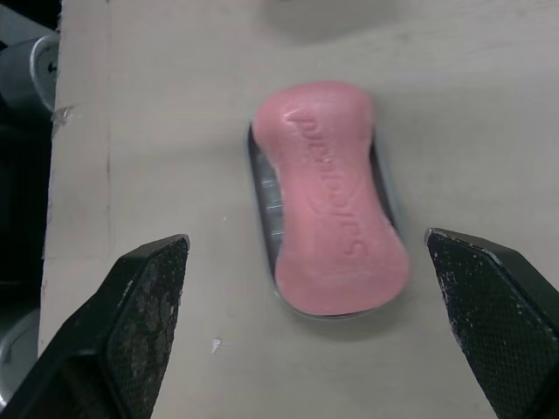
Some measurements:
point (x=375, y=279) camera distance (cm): 12.0
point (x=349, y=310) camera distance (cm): 12.1
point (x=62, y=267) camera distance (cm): 15.8
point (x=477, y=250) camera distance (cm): 7.6
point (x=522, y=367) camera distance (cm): 6.2
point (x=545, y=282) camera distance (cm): 6.6
